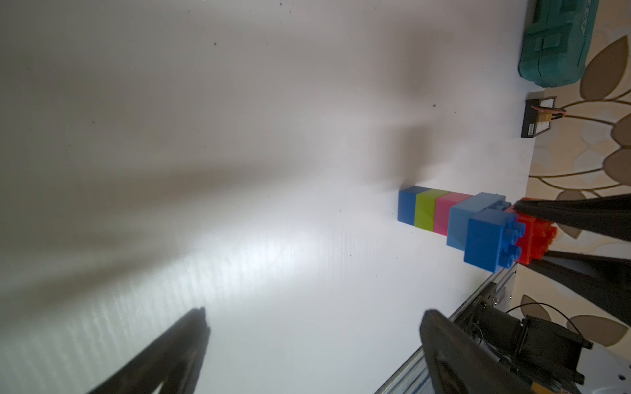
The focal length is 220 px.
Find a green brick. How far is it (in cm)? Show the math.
Pixel: (426, 199)
Edge pixels: (418, 227), (435, 189)
Size in the image = sqrt((435 - 418)^2 + (227 - 189)^2) = 42 px
True size: about 3.8 cm
Distance from the camera = focal length * true size / size in the image = 220 * 3.8 / 42 = 19.9 cm
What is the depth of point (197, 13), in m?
0.106
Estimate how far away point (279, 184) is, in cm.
14.7
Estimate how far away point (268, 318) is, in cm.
16.1
